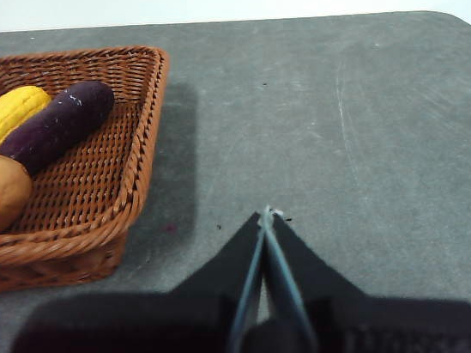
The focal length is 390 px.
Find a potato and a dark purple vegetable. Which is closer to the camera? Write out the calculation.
Potato: pixel (9, 185), depth ≈ 24.1 cm
Dark purple vegetable: pixel (82, 107), depth ≈ 34.4 cm
Comparison: 24.1 < 34.4
Closer to the camera: potato
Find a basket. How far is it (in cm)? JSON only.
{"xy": [67, 239], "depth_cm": 19.3}
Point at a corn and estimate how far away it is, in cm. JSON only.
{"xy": [21, 103], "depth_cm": 34.3}
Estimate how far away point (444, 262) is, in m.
0.26
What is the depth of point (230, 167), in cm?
34.6
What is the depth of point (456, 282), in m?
0.25
